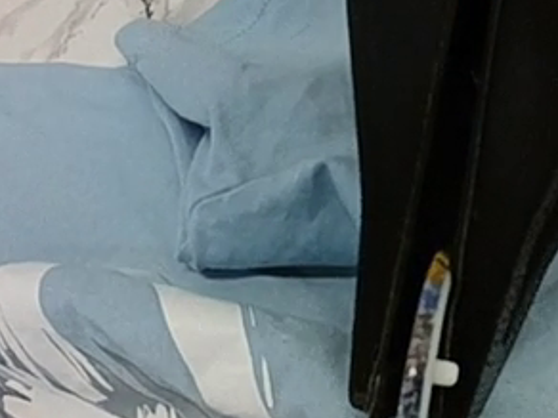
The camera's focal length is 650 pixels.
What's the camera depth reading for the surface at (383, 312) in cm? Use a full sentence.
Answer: From the viewpoint of this photo, the surface at (383, 312) is 9.5 cm away.
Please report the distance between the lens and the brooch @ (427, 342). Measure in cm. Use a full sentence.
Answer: Relative to the camera, the brooch @ (427, 342) sits at a depth of 8.7 cm.
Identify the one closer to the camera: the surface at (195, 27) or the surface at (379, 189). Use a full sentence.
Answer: Of the surface at (195, 27) and the surface at (379, 189), the one in front from the camera's view is the surface at (379, 189).
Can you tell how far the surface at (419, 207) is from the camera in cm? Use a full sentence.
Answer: The surface at (419, 207) sits 9.1 cm from the camera.
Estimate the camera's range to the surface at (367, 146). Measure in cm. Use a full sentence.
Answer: From where the picture was taken, the surface at (367, 146) is about 9.2 cm away.
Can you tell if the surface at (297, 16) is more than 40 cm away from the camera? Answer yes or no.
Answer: No
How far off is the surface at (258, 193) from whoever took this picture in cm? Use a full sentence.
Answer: The depth of the surface at (258, 193) is 15.7 cm.
